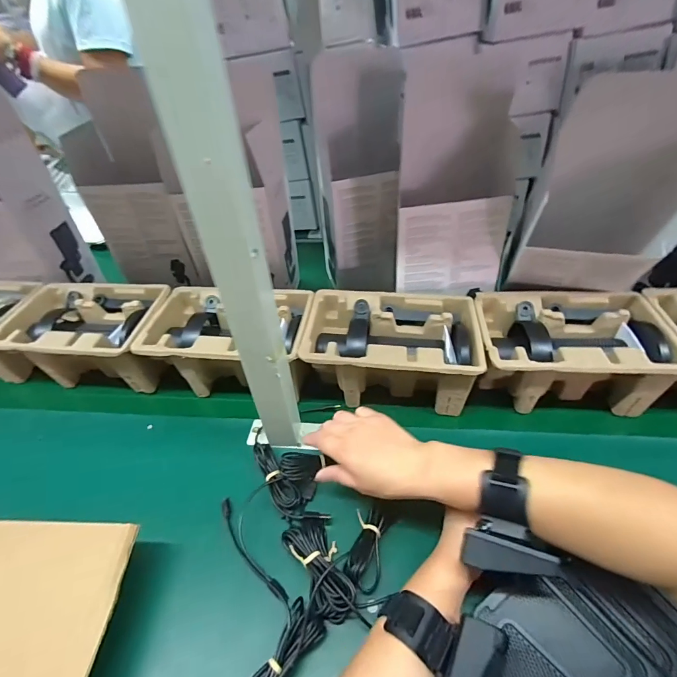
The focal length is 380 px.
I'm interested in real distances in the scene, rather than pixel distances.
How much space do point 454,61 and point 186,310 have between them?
0.638 meters

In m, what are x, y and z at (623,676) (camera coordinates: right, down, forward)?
(0.223, 0.265, 0.298)

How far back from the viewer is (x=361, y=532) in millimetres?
401

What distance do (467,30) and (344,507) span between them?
76.9 centimetres

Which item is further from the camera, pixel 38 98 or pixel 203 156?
pixel 38 98

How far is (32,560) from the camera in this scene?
440mm

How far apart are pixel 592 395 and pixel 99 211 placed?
0.804m

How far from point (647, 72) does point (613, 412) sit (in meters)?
0.623

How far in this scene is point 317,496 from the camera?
1.448ft

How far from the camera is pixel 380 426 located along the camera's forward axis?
0.392m

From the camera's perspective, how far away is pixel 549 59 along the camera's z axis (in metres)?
0.660

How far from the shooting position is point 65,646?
1.388ft

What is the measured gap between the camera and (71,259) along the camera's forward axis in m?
0.703

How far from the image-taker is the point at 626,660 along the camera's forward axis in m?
0.302

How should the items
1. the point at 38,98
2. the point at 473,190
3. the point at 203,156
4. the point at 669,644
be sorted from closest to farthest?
1. the point at 203,156
2. the point at 669,644
3. the point at 473,190
4. the point at 38,98

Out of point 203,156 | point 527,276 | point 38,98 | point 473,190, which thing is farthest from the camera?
point 38,98

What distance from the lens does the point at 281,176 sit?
0.617 metres

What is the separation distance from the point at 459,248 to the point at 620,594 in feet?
1.338

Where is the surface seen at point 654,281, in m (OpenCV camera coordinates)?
(0.505, -0.091, 0.607)

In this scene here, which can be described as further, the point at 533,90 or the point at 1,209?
the point at 533,90

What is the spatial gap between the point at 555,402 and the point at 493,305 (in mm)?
167

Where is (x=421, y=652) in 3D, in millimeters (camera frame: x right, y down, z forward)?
(64, 241, 293)
